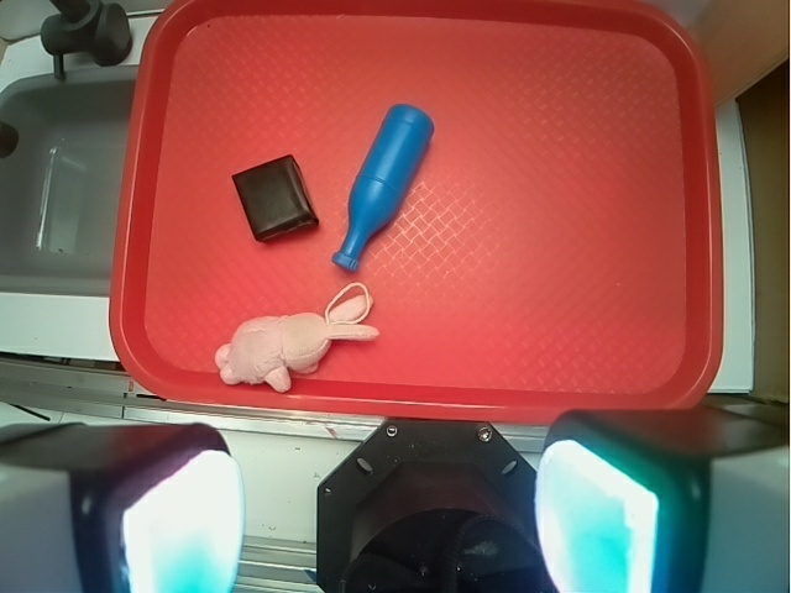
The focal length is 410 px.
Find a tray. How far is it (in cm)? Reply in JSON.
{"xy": [691, 187], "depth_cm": 28.5}
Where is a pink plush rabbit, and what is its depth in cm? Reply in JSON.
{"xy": [284, 346], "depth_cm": 25.9}
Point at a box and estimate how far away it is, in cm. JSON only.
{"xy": [277, 197], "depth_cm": 27.9}
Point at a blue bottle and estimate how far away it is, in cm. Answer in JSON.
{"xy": [382, 182], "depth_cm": 27.0}
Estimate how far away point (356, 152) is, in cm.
29.7
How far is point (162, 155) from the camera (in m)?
0.301
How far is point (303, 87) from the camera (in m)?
0.302
